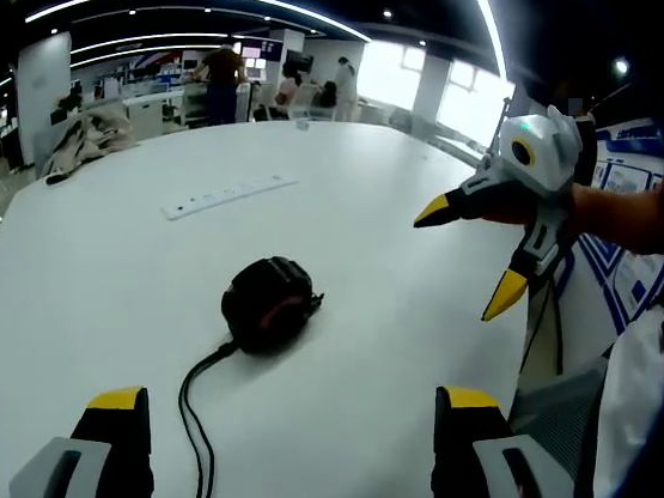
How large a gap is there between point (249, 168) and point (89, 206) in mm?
389

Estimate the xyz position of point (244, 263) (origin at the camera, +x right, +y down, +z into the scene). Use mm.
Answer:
(-115, 19, 323)

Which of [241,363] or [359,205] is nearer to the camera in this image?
[241,363]

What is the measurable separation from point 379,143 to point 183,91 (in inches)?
105.07

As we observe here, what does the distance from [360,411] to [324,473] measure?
7.2 cm

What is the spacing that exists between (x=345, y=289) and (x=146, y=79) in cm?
551.7

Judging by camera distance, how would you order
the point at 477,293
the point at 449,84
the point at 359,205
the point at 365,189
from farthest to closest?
the point at 449,84, the point at 365,189, the point at 359,205, the point at 477,293

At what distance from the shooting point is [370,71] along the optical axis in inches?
174.63

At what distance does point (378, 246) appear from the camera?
0.434 m

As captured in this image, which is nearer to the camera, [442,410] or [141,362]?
[442,410]

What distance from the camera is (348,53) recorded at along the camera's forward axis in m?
4.394

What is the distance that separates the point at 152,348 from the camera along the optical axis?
7.71 inches

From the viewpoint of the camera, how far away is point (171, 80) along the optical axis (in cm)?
338.4

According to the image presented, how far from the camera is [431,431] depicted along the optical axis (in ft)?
0.656

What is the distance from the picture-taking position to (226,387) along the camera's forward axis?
0.195m

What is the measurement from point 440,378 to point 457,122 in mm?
5049

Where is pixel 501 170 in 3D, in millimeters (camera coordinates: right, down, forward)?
(186, -87, 222)

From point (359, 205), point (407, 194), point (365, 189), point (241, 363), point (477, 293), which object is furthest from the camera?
point (407, 194)

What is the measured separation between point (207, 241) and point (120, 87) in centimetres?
544.4

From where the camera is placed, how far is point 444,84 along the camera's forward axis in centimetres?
378.9

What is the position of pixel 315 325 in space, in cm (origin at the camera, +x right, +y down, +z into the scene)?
(-1.8, 8.5, 27.7)

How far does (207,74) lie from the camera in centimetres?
233.3

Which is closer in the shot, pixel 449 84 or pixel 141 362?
pixel 141 362
